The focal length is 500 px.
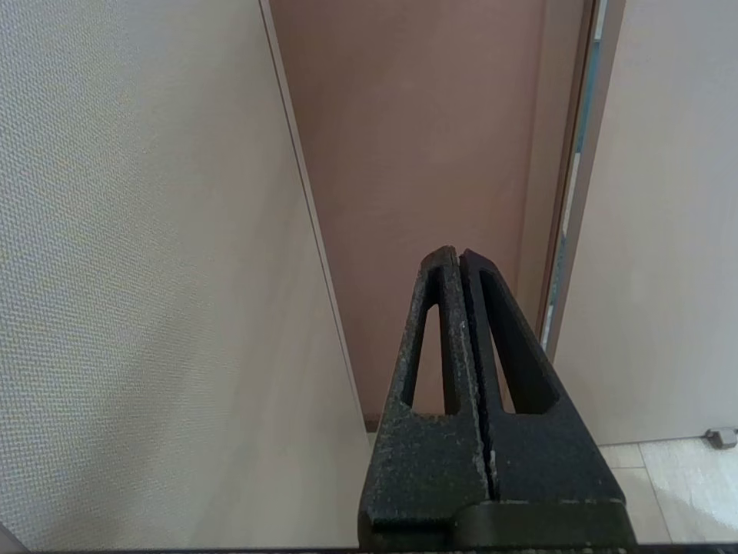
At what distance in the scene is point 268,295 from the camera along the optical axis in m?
0.377

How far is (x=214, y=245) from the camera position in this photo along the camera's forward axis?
0.291 meters

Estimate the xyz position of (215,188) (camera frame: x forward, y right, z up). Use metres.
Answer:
(0.296, -0.087, 0.051)

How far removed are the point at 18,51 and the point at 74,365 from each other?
0.334 feet

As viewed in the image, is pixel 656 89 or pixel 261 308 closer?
pixel 261 308

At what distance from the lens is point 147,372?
22.4 cm

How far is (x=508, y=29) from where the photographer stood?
1.532ft

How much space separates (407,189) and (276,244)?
9.54 inches

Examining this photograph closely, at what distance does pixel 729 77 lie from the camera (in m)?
0.411

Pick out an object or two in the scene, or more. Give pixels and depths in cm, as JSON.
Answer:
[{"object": "door", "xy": [727, 215], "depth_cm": 50.3}]

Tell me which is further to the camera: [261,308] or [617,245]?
[617,245]

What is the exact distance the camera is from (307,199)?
503 mm

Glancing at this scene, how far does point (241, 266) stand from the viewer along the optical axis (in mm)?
327

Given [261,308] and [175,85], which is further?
[261,308]

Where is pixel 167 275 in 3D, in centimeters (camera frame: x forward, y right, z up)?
(24.1, -9.3, 0.0)

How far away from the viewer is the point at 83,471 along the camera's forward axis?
184mm

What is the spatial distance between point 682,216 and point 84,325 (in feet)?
1.797

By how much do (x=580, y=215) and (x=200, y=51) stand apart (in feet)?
1.318
